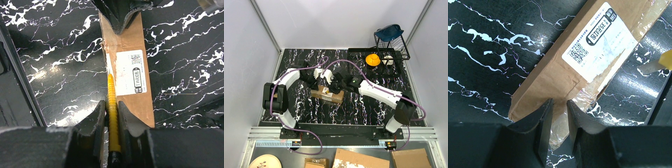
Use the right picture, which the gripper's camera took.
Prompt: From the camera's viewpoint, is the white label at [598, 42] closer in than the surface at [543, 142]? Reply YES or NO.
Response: NO.

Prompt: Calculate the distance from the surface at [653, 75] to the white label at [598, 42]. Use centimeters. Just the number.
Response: 19.7

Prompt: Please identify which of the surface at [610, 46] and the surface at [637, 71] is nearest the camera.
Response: surface at [610, 46]

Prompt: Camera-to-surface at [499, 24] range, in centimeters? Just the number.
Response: 18.0

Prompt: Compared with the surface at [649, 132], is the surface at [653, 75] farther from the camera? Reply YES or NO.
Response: YES.

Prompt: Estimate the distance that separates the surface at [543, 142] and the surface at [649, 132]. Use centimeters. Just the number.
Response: 8.7

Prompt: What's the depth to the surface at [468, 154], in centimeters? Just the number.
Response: 3.0

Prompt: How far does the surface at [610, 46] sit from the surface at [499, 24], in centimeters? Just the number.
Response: 14.5

